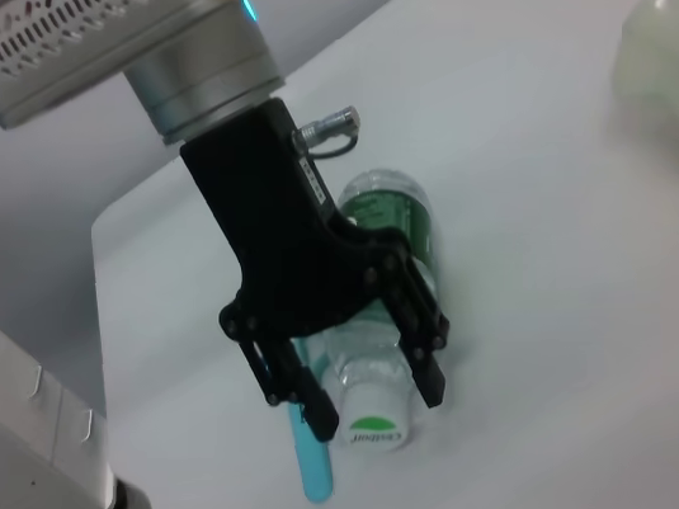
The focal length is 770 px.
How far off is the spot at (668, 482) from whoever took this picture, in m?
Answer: 0.295
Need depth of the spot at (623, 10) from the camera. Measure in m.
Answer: 0.557
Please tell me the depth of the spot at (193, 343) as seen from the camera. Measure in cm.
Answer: 53.9
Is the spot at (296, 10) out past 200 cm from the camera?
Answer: no
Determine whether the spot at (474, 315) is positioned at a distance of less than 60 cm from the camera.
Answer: yes
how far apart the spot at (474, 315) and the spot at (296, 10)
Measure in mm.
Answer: 517
